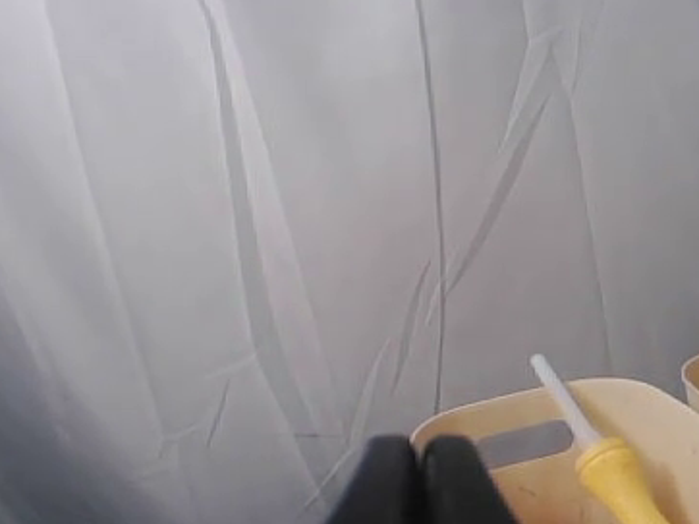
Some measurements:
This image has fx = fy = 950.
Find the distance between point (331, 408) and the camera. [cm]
87.2 centimeters
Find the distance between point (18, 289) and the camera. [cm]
83.7 centimeters
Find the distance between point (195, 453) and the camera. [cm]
88.3 centimeters
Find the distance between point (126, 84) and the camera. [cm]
79.6 centimeters
